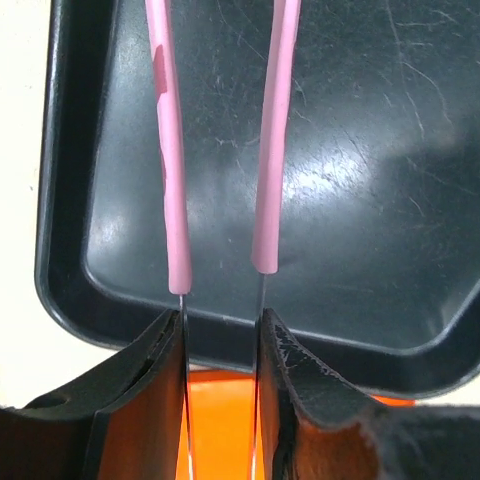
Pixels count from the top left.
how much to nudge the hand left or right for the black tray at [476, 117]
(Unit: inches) Should be 4.3in to the right.
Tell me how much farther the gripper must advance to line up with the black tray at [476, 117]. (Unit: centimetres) 8.5cm more.
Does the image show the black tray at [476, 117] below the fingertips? No.
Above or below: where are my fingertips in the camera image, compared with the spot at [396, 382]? The fingertips appear above the spot at [396, 382] in the camera image.
